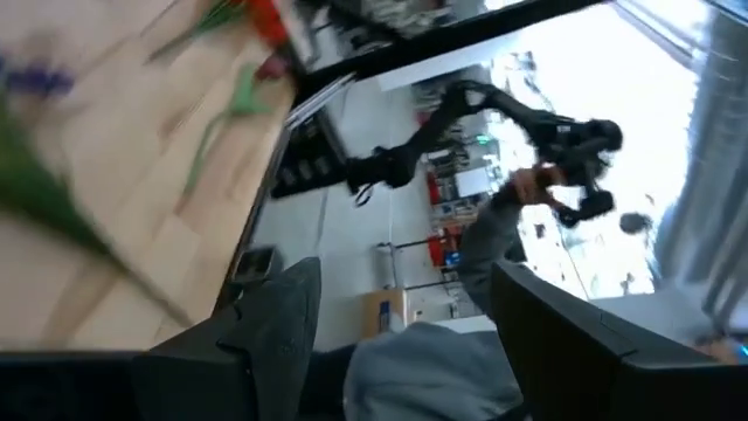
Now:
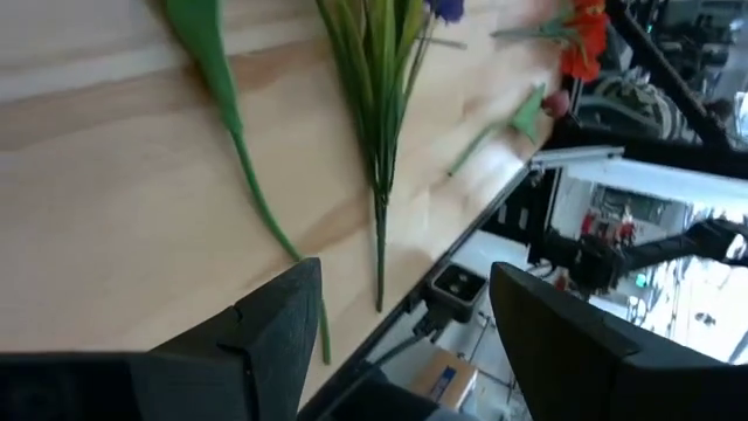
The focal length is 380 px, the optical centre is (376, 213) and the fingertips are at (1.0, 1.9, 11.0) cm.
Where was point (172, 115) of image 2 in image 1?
out of view
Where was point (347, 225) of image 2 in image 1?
[94, 291]
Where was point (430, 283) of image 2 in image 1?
[231, 278]
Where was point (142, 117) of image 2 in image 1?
out of view
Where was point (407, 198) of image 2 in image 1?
[149, 235]
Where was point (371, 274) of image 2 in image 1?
[158, 307]
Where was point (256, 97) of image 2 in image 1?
out of view
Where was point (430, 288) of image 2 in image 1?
[231, 282]
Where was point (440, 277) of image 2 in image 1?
[238, 268]
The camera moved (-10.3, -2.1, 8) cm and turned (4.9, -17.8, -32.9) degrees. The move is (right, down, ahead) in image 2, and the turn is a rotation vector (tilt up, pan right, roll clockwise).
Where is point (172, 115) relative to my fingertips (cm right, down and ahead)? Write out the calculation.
Same point in image 1: out of view, so can't triangulate
Depth by eye ≈ 14.0 cm
Right of the camera = (x - centre x) * depth / focal length = (172 - 376) * 14.0 / 380 = -7.5 cm
Down from the camera = (y - centre y) * depth / focal length = (115 - 213) * 14.0 / 380 = -3.6 cm
From the fingertips = (right, down, depth) - fingertips = (-7.5, -3.6, 14.0) - (1.0, 1.9, 11.0) = (-8.5, -5.5, 3.0) cm
Would closing now pinch that exact spot? no
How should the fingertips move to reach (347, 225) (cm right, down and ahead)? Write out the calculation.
Same point in image 1: (94, 291)
Lens distortion: small
With the camera's turn undone = (94, 291) rotated by (-4.9, 17.8, 32.9) degrees = (236, 197)
Shift in x = 236 - 347 = -111 px
Pixels from centre = 236 - 376 = -140 px
Depth = (focal length * move right - pixels from centre * move ahead) / shift = (380 * (-10.3) - (-140) * 8) / (-111) = (-3914 - (-1120)) / (-111) = -2794 / (-111) = 25.2 cm
Right of the camera = (x - centre x) * depth / focal length = (347 - 376) * 25.2 / 380 = -1.9 cm
Down from the camera = (y - centre y) * depth / focal length = (225 - 213) * 25.2 / 380 = 0.8 cm
From the fingertips = (right, down, depth) - fingertips = (-1.9, 0.8, 25.2) - (1.0, 1.9, 11.0) = (-2.9, -1.1, 14.2) cm
Would closing now pinch that exact spot? no
